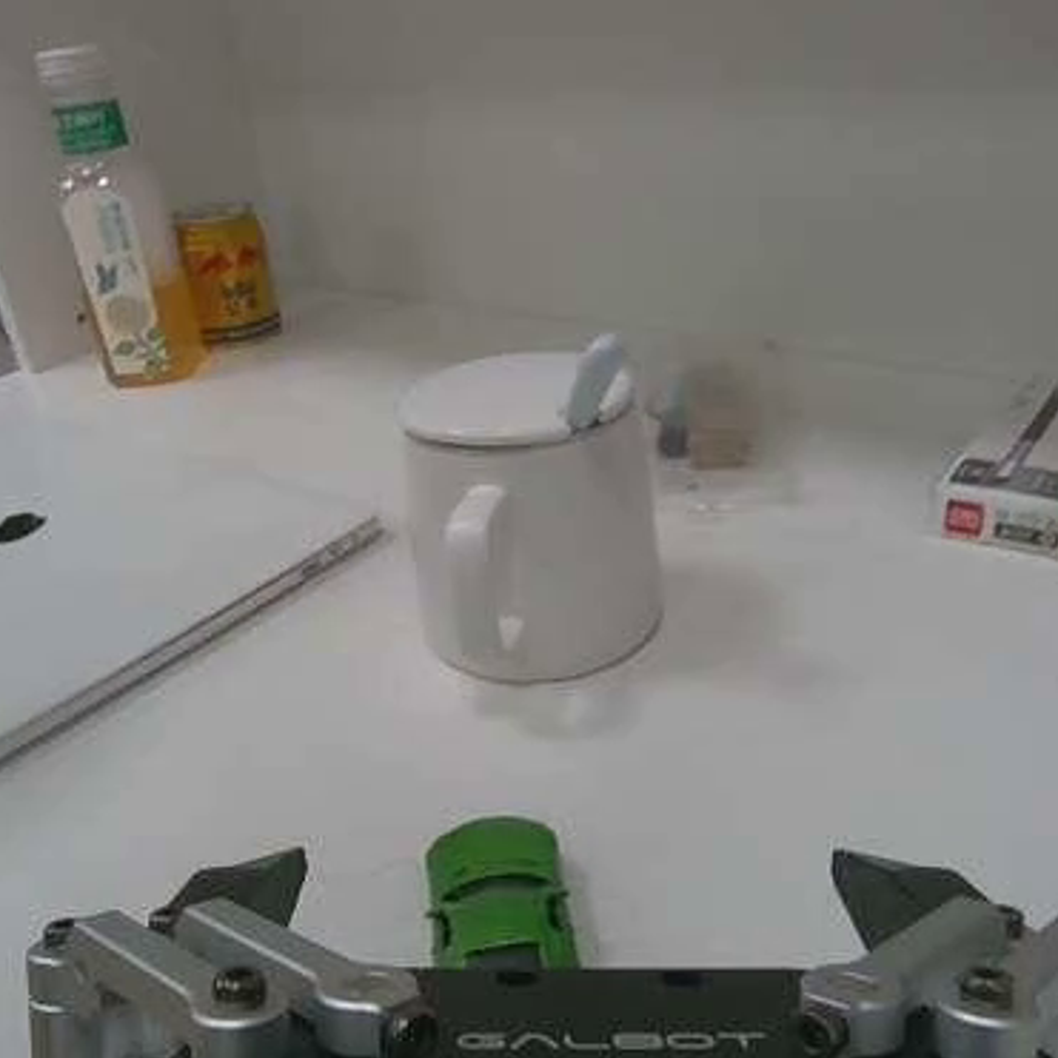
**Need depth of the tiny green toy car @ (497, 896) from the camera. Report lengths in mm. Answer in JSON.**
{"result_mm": 273}

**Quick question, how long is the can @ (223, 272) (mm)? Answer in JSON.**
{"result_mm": 89}

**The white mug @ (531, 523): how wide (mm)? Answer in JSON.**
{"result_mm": 86}

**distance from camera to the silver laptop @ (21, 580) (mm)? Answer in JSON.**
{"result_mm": 477}

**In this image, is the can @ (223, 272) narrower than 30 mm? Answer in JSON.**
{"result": false}

